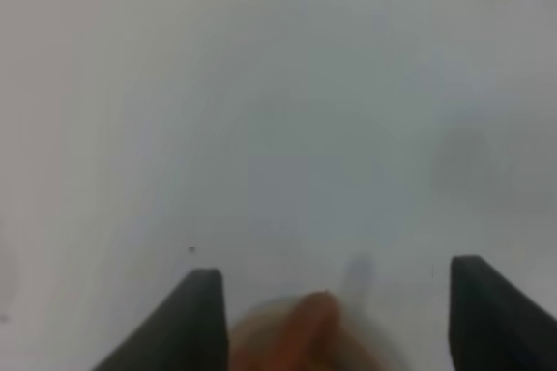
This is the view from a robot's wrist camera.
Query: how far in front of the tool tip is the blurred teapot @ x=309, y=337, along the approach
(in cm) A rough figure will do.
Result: Approx. 12 cm.
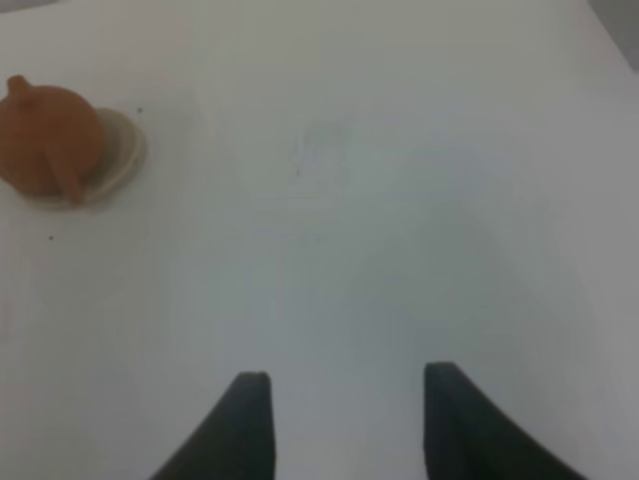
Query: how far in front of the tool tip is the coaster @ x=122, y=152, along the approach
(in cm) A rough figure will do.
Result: Approx. 41 cm.
